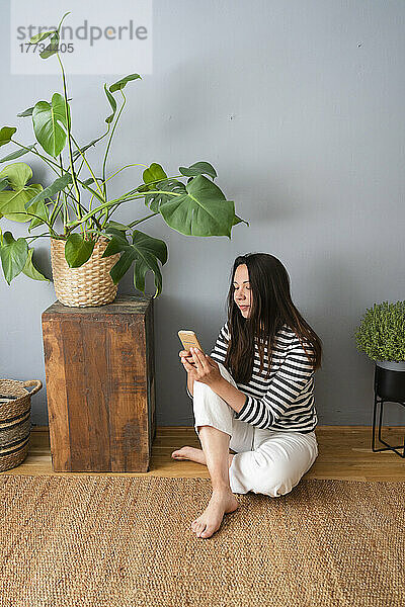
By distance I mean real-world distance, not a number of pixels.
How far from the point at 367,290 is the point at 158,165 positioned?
3.32 ft

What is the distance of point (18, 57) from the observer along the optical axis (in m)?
2.41

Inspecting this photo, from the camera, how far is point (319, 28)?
236 cm

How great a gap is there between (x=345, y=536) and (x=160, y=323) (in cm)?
116

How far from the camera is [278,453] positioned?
6.76 feet

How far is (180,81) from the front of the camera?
2.42 m

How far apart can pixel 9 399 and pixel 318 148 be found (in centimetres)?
162

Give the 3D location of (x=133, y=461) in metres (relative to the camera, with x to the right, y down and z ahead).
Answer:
(-0.26, 0.60, 2.28)

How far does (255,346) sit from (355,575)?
0.84m

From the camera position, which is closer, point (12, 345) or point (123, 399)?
point (123, 399)

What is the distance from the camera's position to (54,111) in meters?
2.01

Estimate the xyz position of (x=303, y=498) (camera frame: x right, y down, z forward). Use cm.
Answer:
(35, 67, 209)

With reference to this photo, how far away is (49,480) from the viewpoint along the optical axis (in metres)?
2.23

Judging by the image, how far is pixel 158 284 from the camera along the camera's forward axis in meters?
2.21

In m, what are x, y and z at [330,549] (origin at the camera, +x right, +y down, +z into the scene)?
(0.38, 0.73, 1.80)

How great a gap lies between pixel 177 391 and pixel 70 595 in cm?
115

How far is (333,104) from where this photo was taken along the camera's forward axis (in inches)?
95.1

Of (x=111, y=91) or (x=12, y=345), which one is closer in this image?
(x=111, y=91)

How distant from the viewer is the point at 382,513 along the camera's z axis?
6.55 feet

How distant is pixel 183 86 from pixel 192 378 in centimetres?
117
